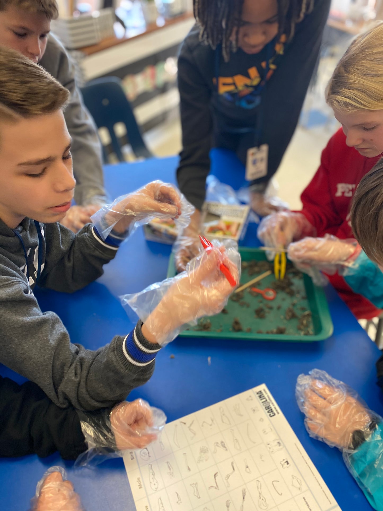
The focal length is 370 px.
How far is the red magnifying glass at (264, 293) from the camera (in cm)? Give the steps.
Opposite edges: (252, 287), (273, 299)
Actual span ≈ 6.8 cm
Span in pixels = sqrt((273 - 252)^2 + (299 - 287)^2) = 24 px
Depth = focal length * actual span / span in pixels = 370 * 6.8 / 24 = 104.8 cm
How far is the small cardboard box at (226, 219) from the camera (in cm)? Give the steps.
Opposite edges: (203, 214), (248, 214)
Actual span ≈ 15.1 cm
Span in pixels = 248 - 203 = 45 px
Depth = focal length * actual span / span in pixels = 370 * 15.1 / 45 = 124.2 cm
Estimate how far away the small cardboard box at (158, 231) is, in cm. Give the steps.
Opposite edges: (143, 231), (177, 231)
Actual span ≈ 10.4 cm
Span in pixels = 177 - 143 = 34 px
Depth = focal length * actual span / span in pixels = 370 * 10.4 / 34 = 113.2 cm
